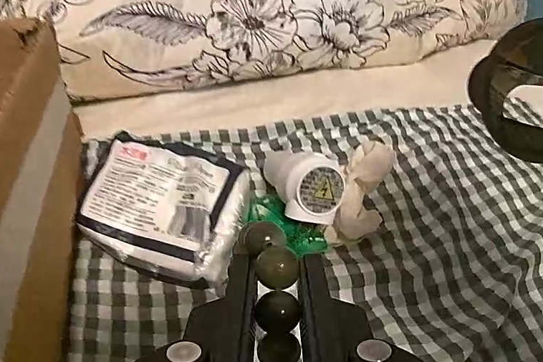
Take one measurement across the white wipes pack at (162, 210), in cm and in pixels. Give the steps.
Actual size ≈ 9.4 cm
Endpoints: (141, 268), (187, 146)
Size in the image = √((187 - 141)² + (268 - 146)²) = 130 px
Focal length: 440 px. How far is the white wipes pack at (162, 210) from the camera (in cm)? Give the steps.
Depth = focal length × actual size / size in the image = 440 × 9.4 / 130 = 31.8 cm
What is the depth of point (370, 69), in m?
0.56
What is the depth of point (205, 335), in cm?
8.4
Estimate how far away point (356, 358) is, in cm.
7.3
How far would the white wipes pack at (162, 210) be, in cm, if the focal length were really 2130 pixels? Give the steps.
Depth = focal length × actual size / size in the image = 2130 × 9.4 / 130 = 154.0 cm
